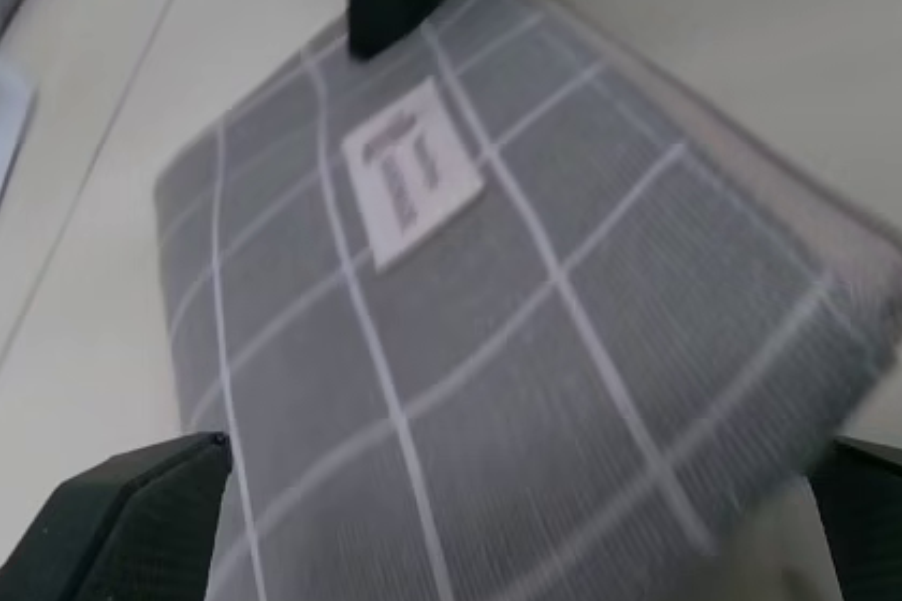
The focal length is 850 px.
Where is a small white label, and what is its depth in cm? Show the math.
Pixel: (417, 179)
Endpoints: (360, 205), (459, 137)
Apparent size = √((459 - 360)² + (205 - 137)²) = 120 px
Real size ≈ 2.4 cm
Depth = focal length × real size / apparent size = 850 × 2.4 / 120 = 17.0 cm
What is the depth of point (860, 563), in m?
0.09
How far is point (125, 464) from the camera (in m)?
0.09
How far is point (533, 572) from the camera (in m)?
0.10
